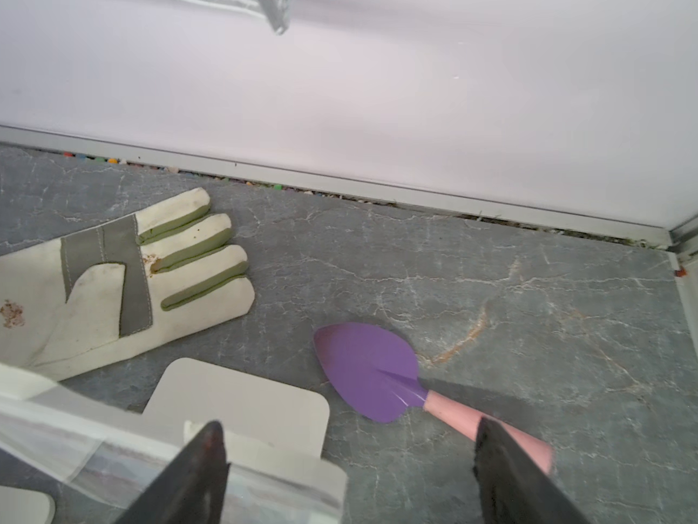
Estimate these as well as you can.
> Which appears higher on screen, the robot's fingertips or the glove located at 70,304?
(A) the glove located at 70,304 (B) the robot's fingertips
(A)
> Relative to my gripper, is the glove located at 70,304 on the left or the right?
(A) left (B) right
(A)
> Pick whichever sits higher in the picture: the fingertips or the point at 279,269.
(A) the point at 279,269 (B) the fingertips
(A)
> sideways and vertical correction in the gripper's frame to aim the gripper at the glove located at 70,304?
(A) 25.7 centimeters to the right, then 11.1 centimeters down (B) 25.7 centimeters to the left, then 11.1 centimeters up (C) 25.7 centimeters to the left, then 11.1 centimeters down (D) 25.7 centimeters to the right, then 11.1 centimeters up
(C)
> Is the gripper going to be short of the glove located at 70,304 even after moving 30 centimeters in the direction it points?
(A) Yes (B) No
(B)
